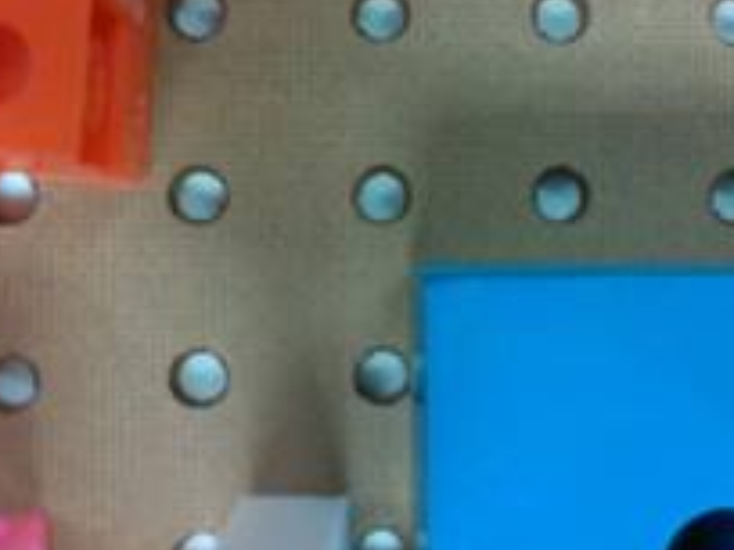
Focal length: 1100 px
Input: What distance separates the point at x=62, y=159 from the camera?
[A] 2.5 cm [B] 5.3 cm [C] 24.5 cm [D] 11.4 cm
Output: D
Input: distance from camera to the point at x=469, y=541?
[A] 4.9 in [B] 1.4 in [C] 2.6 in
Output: A
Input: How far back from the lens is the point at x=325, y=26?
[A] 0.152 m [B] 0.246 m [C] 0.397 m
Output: A
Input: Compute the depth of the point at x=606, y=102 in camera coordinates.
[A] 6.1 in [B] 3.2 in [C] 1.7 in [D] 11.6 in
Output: A
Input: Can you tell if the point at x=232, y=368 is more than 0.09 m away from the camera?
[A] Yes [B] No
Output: A
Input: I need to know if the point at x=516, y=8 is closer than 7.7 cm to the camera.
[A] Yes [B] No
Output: B
